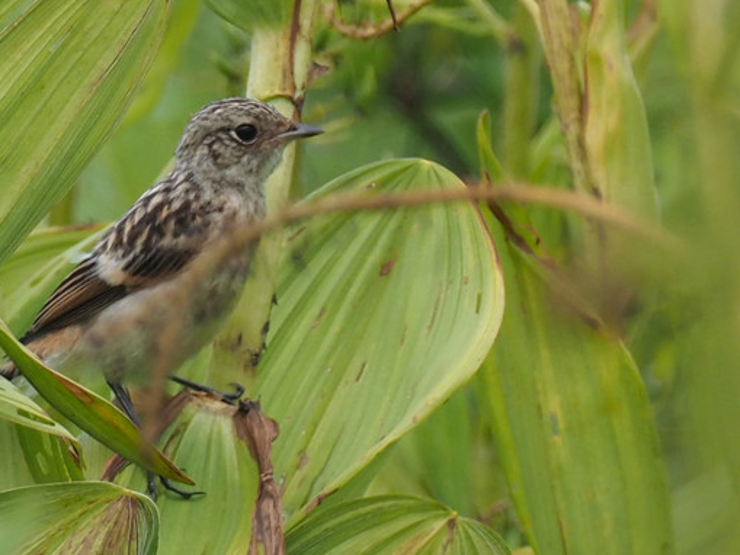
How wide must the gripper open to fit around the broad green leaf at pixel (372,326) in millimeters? 49
